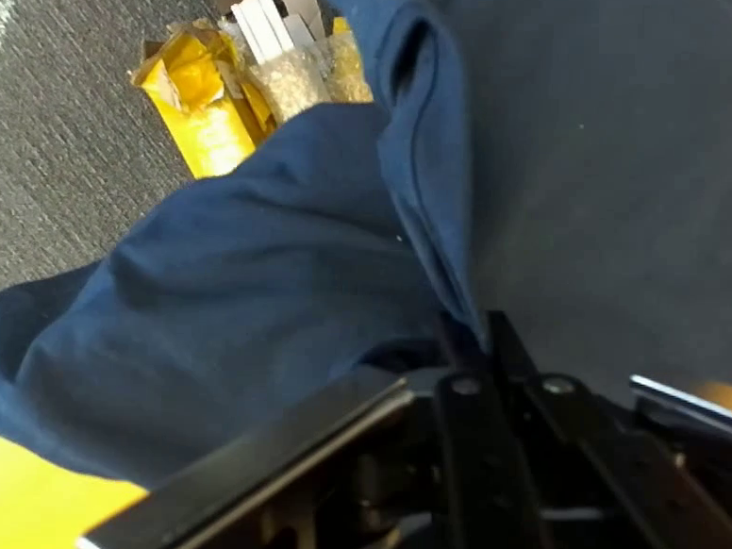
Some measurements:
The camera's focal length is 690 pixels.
### How far does the camera sit from pixel (40, 43), in centimeters? Tell me briefly.
Looks like 99.2 centimeters.

### Compute the depth of pixel (6, 113) in camera coordinates. Give it in centimeters. Tell me briefly.
Its depth is about 100.8 centimeters.

### Find the distance between pixel (40, 43) and pixel (69, 160). Give it in centimeters. Tell me briefly.
~16.7 centimeters

### Depth to pixel (264, 447), please. Give it in centimeters. Tell me briefly.
It's about 10.8 centimeters away.

### Depth reading at pixel (0, 508), in centimeters? Tell me briefly.
I'd estimate 31.0 centimeters.

